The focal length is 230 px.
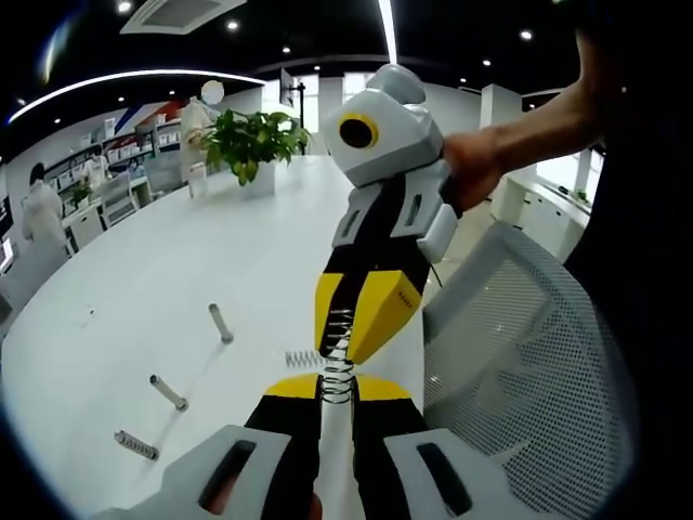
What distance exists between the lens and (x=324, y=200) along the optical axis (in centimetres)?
70.3

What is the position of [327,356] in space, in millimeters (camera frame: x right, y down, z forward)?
(-7, 46, 114)

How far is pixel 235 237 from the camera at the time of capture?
1.594ft

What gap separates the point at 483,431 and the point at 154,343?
0.429m

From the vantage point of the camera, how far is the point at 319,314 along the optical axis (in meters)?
0.126

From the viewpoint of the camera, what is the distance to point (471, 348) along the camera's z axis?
240 mm

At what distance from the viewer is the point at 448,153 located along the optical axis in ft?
0.481

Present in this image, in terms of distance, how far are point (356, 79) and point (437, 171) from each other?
605.2cm

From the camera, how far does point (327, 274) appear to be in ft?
0.461

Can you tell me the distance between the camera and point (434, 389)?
0.827 ft

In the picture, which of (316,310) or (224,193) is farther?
(224,193)

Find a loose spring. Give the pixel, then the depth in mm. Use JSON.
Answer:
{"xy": [304, 356], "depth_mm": 247}

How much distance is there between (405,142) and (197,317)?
0.332 metres

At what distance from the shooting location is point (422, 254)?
11.1 cm

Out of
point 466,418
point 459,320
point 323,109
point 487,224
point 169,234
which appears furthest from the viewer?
point 323,109

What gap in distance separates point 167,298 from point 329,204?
1.692 feet

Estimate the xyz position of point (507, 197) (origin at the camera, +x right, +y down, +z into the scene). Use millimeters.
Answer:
(2455, -1064, 2580)

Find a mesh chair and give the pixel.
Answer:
[521, 356]

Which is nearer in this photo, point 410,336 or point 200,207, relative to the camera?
point 410,336
